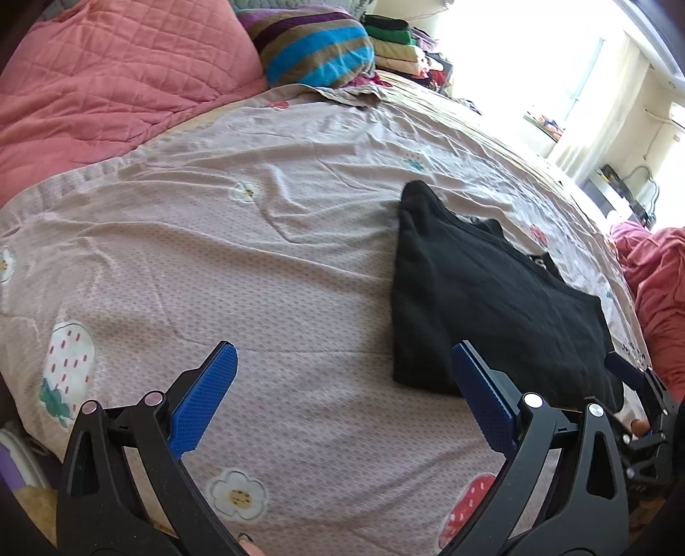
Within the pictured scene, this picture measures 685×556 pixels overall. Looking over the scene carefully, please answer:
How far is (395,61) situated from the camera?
1304mm

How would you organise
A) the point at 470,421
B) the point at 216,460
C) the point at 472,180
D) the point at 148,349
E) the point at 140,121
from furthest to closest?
the point at 472,180 > the point at 140,121 > the point at 470,421 > the point at 148,349 > the point at 216,460

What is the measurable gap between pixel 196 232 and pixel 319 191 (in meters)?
0.147

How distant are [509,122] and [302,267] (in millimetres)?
2963

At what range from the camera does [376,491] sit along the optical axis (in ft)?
0.365

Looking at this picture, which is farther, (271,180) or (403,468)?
(271,180)

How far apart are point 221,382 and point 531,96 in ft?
10.625

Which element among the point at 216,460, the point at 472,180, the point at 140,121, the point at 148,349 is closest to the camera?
the point at 216,460

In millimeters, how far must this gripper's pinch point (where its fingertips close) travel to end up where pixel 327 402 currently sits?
43

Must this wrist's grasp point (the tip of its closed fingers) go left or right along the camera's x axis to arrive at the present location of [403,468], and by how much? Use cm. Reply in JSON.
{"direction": "right", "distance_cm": 3.7}

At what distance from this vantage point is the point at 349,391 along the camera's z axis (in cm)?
14.9

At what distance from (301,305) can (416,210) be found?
0.499ft

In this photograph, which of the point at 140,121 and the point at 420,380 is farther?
the point at 140,121

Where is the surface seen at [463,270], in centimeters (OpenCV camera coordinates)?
(11.0, -0.2, 22.2)

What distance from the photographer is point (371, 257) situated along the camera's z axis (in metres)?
0.239

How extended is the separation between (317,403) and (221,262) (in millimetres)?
120

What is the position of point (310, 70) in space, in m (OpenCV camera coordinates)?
(-0.075, -0.474, 0.482)

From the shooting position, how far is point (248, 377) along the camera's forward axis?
0.447ft

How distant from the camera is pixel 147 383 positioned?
0.111m

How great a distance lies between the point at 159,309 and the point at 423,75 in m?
1.978

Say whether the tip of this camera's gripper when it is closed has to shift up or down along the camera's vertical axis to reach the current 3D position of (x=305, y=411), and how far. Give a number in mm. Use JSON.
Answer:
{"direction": "down", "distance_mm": 44}

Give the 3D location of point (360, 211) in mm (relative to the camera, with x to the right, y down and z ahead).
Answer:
(19, -64, 268)

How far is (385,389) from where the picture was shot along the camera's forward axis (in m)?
0.156

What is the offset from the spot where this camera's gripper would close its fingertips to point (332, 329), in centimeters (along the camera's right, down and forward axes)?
(-0.6, 0.3, 4.5)

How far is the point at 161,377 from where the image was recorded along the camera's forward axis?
4.60 inches

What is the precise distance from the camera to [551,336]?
0.204m

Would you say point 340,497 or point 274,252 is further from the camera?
point 274,252
